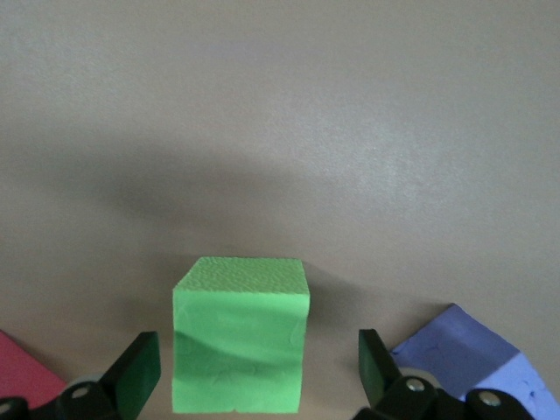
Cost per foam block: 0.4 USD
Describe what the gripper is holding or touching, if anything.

The gripper doesn't appear to be holding anything; its two fingers are apart with a green block between them.

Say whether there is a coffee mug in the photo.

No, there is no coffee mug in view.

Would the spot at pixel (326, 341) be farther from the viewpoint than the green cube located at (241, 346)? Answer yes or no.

yes

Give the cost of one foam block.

0.4 USD

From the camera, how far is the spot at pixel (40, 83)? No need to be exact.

roughly 19 cm

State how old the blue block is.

Can't tell from the photo.

